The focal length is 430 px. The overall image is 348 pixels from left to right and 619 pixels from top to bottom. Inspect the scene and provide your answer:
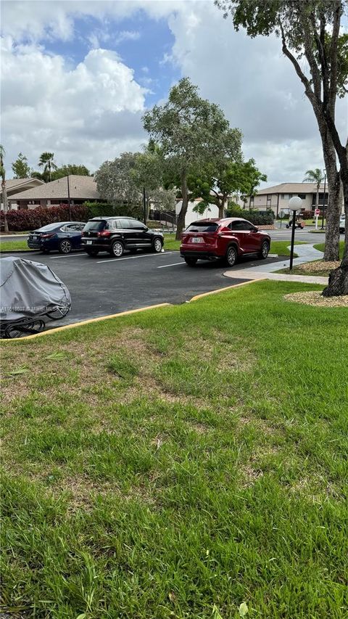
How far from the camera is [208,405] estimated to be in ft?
11.4

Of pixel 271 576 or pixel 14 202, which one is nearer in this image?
pixel 271 576

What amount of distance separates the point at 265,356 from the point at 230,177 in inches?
1499

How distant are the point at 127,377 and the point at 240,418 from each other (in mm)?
1273

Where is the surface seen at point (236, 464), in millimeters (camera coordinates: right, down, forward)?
(385, 948, 2623)

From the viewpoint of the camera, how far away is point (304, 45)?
11.7 meters

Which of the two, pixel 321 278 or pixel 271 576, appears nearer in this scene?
pixel 271 576

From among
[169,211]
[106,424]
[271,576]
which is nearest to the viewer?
[271,576]

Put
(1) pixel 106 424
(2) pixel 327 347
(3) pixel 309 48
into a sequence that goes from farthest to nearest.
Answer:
(3) pixel 309 48 > (2) pixel 327 347 > (1) pixel 106 424

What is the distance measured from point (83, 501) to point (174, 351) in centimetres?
258

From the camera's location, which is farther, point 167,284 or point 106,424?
point 167,284

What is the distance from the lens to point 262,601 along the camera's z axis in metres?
1.71

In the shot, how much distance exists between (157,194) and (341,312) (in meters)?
40.0

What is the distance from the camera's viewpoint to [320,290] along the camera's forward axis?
901 centimetres

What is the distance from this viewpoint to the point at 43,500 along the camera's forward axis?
7.64 feet

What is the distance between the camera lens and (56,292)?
7348 millimetres

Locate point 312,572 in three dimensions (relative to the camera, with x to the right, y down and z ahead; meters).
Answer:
(0.59, 1.12, 1.82)

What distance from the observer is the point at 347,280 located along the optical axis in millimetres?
7930

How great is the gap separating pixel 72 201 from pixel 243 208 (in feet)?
99.1

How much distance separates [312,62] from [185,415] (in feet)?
40.3

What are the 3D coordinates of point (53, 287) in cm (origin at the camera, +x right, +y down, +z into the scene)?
(-206, -38, 730)

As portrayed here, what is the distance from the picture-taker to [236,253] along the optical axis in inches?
580

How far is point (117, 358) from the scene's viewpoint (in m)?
4.54
